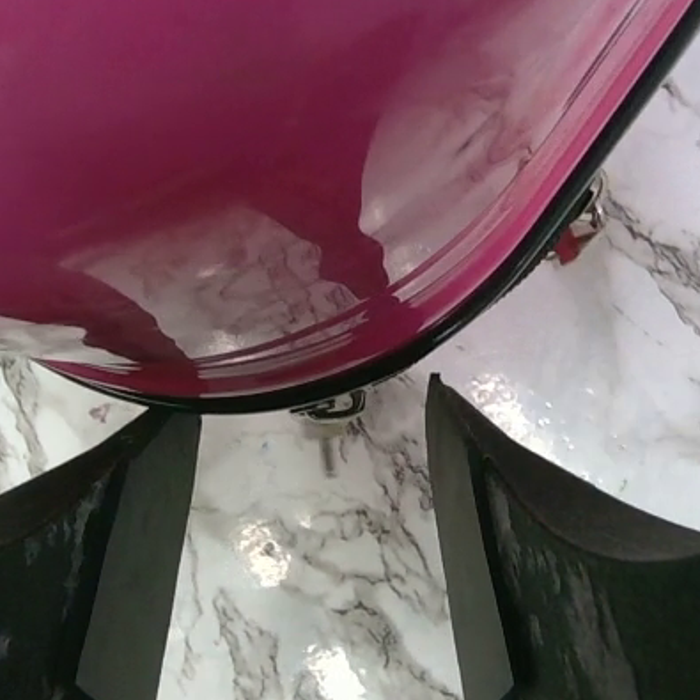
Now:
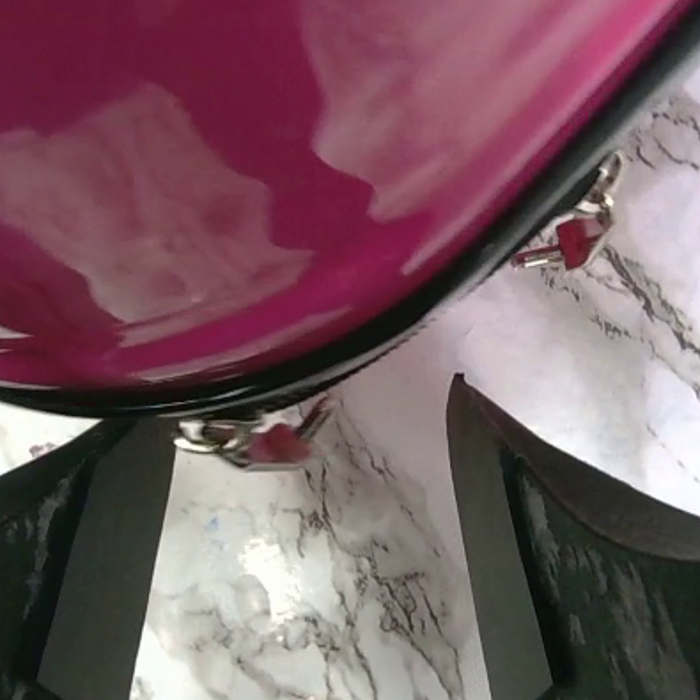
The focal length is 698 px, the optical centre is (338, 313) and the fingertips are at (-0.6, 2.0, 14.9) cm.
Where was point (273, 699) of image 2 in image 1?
[340, 582]
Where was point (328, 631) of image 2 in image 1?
[377, 519]
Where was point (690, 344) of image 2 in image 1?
[639, 234]
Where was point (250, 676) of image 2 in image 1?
[317, 567]
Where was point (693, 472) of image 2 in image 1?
[656, 337]
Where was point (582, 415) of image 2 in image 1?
[560, 306]
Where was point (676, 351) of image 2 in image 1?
[629, 242]
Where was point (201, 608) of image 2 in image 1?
[265, 520]
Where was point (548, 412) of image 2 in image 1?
[533, 308]
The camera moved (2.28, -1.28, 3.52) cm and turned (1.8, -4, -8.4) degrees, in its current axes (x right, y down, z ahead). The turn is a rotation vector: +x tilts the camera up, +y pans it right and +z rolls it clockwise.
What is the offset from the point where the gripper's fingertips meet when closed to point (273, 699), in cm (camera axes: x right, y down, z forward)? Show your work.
In image 1: (340, 582)
Lens distortion: small
With the camera's turn undone = (340, 582) rotated by (-1.8, 4, 8.4) degrees = (347, 609)
Parallax in y = 609 - 699 = -90 px
Pixels from centre = 609 - 313 = 296 px
Depth = (focal length * move down - pixels from centre * move ahead) / parallax = (698 * (-1.28) - 296 * 3.52) / (-90) = (-893.44 - 1041.92) / (-90) = -1935.36 / (-90) = 21.5 cm
Right of the camera = (x - centre x) * depth / focal length = (273 - 338) * 21.5 / 698 = -2.0 cm
Down from the camera = (y - centre y) * depth / focal length = (699 - 313) * 21.5 / 698 = 11.9 cm
From the fingertips = (right, down, depth) - fingertips = (-2.0, 11.9, 21.5) - (-0.6, 2.0, 14.9) = (-1.4, 9.9, 6.6) cm
Would the fingertips close on that exact spot? no
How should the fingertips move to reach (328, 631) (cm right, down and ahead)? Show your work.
In image 1: (377, 519)
Lens distortion: small
With the camera's turn undone = (377, 519) rotated by (-1.8, 4, 8.4) degrees = (394, 551)
Parallax in y = 551 - 631 = -80 px
Pixels from centre = 551 - 313 = 238 px
Depth = (focal length * move down - pixels from centre * move ahead) / parallax = (698 * (-1.28) - 238 * 3.52) / (-80) = (-893.44 - 837.76) / (-80) = -1731.2 / (-80) = 21.6 cm
Right of the camera = (x - centre x) * depth / focal length = (328 - 338) * 21.6 / 698 = -0.3 cm
Down from the camera = (y - centre y) * depth / focal length = (631 - 313) * 21.6 / 698 = 9.8 cm
From the fingertips = (right, down, depth) - fingertips = (-0.3, 9.8, 21.6) - (-0.6, 2.0, 14.9) = (0.3, 7.8, 6.7) cm
Would the fingertips close on that exact spot? no
